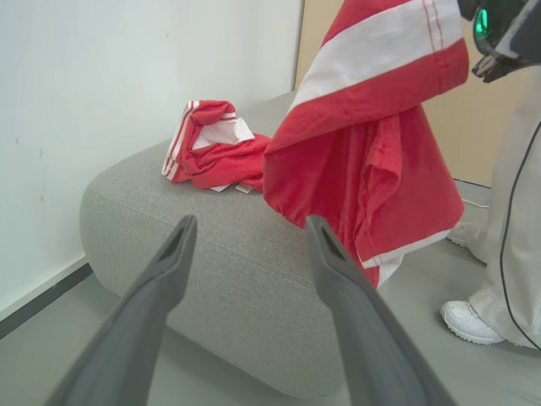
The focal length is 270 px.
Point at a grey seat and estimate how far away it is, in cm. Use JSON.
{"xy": [252, 314], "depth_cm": 37.9}
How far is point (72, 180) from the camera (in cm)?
60.7
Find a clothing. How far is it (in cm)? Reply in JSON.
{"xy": [355, 170], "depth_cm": 23.8}
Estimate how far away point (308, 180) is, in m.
0.27
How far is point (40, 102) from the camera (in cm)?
50.2
